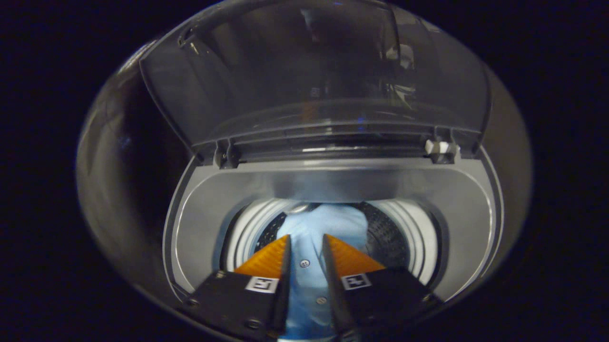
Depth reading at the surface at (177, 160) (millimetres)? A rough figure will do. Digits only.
210
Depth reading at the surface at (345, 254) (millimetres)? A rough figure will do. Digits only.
106
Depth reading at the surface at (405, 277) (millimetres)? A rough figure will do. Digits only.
57
